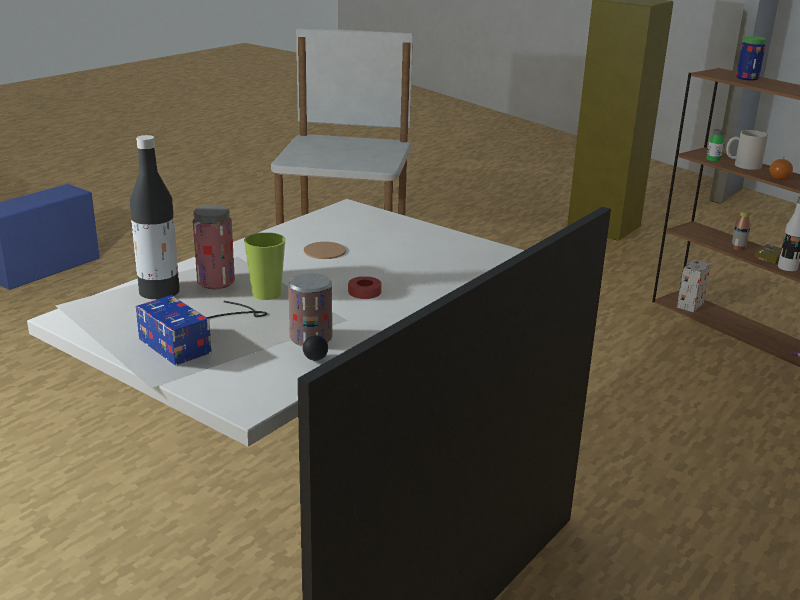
Operator: Please tell me the depth of the box at pixel [173, 329] as seen from the camera. (Unit: feet)
Robot: 4.9
Operator: Give an estimate of the distance between the jar at pixel [213, 246] and the coaster at pixel [324, 250]. (Unit: feet)
Robot: 1.0
Operator: the depth at the coaster at pixel [324, 250], in feet?
Robot: 6.5
